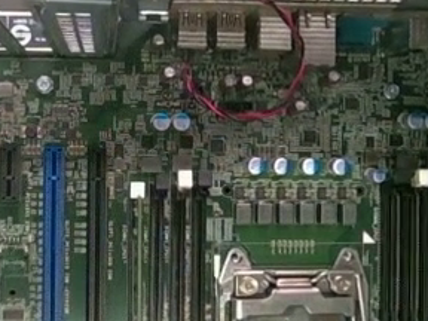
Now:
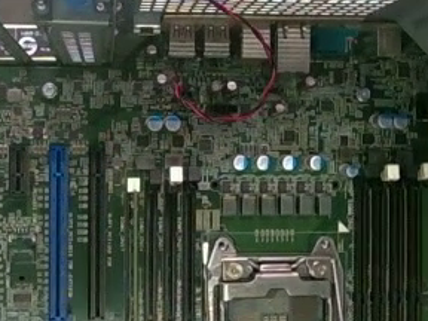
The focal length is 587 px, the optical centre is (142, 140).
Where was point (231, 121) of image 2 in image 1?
[248, 118]
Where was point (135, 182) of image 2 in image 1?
[140, 186]
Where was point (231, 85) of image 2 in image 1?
[246, 80]
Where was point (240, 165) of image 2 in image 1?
[255, 169]
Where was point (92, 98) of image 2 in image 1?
[92, 94]
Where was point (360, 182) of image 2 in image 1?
[387, 188]
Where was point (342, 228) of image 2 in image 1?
[367, 238]
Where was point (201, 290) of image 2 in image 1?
[211, 307]
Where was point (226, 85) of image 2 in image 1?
[241, 80]
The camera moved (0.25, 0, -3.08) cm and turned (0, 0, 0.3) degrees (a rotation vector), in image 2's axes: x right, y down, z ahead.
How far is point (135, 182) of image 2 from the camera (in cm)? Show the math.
In image 1: (140, 186)
Lens distortion: small
With the camera's turn undone = (140, 186) rotated by (0, 0, -0.3) degrees = (140, 186)
Disparity in x = 140 − 135 = 5 px, too small to triangulate
Depth ≈ 29.4 cm
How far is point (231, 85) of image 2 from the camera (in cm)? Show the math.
In image 1: (246, 80)
Lens distortion: small
With the camera's turn undone = (246, 80) rotated by (0, 0, -0.3) degrees = (246, 79)
Disparity in x = 246 − 231 = 15 px
Pixels from centre = 246 − 142 = 104 px
Depth = (focal length × move right − pixels from centre × move ahead) ÷ disparity = (587 × 0.25 − 104 × (-3.08)) ÷ 15 = (146.75 − (-320.32)) ÷ 15 = 467.07 ÷ 15 = 31.1 cm
